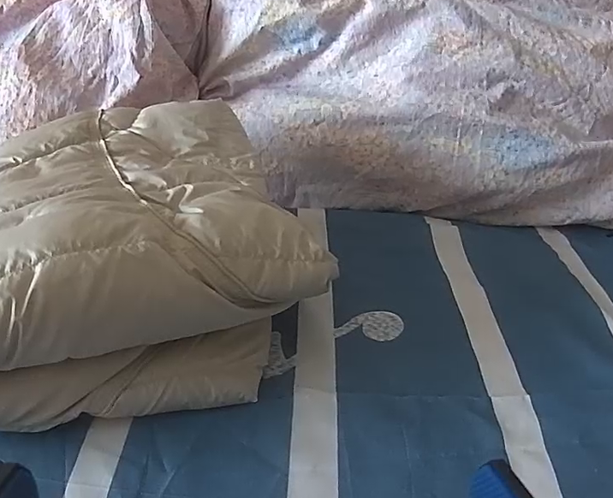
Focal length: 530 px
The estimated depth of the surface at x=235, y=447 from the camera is 29 centimetres.
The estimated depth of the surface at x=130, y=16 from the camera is 52 centimetres.
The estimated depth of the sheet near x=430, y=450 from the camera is 29 centimetres.
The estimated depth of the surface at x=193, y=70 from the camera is 59 centimetres.
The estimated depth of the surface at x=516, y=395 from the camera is 32 centimetres.
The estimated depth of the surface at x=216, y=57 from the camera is 57 centimetres.
